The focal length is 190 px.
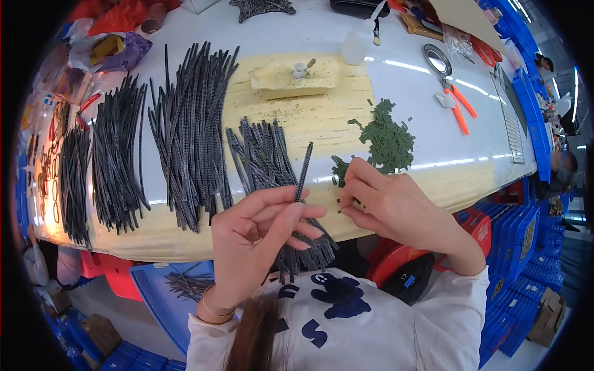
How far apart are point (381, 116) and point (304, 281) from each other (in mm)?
287

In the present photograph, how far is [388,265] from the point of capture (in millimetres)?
589

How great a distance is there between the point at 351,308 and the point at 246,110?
11.71 inches

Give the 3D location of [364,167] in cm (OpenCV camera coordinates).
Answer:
(6.0, -1.9, 19.4)

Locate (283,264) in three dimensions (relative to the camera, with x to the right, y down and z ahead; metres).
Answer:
(-0.029, 0.095, 0.215)

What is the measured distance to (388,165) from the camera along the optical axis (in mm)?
237

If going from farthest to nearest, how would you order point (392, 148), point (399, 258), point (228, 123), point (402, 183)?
point (399, 258), point (392, 148), point (228, 123), point (402, 183)

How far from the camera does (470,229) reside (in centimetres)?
68.6

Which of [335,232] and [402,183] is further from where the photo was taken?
[335,232]

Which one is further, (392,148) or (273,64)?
(392,148)

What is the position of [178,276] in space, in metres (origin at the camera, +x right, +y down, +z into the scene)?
(-0.426, 0.299, 0.472)

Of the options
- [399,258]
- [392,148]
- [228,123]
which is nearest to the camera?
[228,123]

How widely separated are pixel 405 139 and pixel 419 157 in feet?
0.122

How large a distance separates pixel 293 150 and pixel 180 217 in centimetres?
16.7

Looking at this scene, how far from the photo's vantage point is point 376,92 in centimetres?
23.7

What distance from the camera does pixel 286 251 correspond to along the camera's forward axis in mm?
215

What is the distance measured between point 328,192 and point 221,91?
0.186 meters

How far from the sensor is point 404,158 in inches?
9.44

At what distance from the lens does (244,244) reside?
0.148 meters

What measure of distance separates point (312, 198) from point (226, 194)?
3.97 inches

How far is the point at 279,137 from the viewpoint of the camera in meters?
0.214

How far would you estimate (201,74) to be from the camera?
19.2 cm
